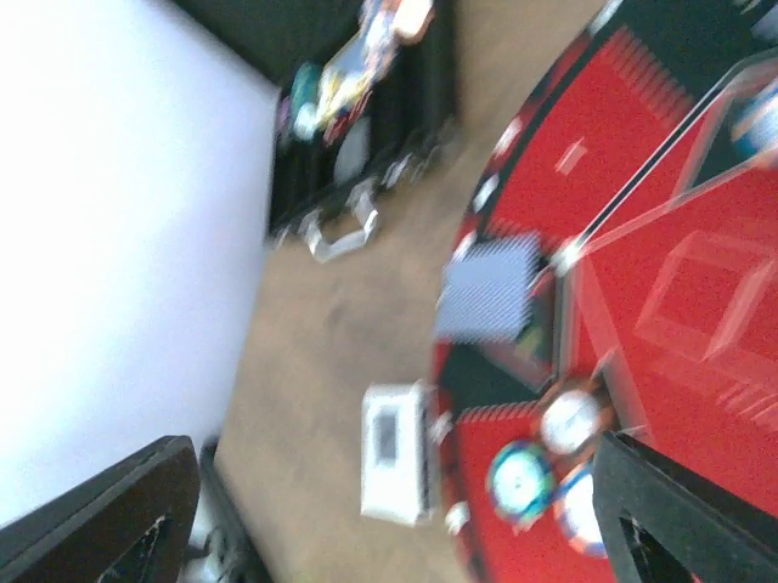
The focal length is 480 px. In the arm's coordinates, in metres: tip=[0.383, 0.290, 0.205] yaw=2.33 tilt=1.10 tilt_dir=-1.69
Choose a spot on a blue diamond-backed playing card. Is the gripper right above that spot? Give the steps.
Blue diamond-backed playing card: pixel (484, 300)
Going straight down, the gripper lands at: (726, 455)
Error right in the image: about -0.119 m
Error up in the image: about 0.096 m
Image right, in the arm's axes = (cos(yaw), sin(yaw)) = (cos(2.33), sin(2.33)) = (-0.688, 0.725)
Image up, in the arm's axes = (-sin(yaw), cos(yaw)) = (-0.725, -0.688)
Move = error right * image right + error up * image up = -0.119 * (-0.688, 0.725) + 0.096 * (-0.725, -0.688) = (0.012, -0.152) m
Goal = tip + move = (0.383, 0.290) + (0.012, -0.152) = (0.395, 0.138) m
Distance to move = sqrt(0.012^2 + (-0.152)^2) = 0.152 m
Lined up (within 0.02 m)? 0.152 >= 0.02, so no
